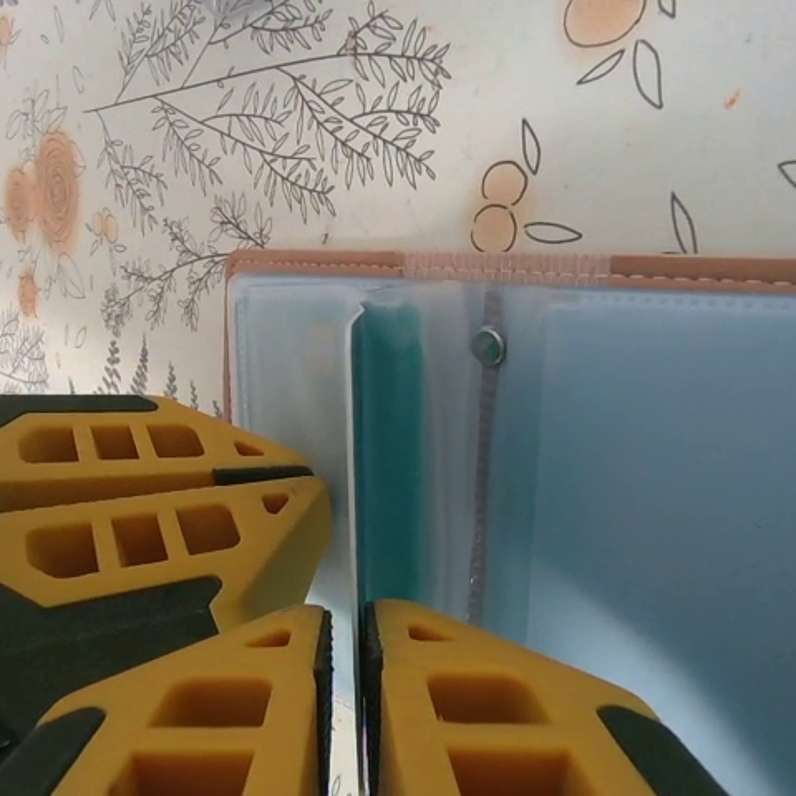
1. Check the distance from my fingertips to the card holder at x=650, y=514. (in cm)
4.9 centimeters
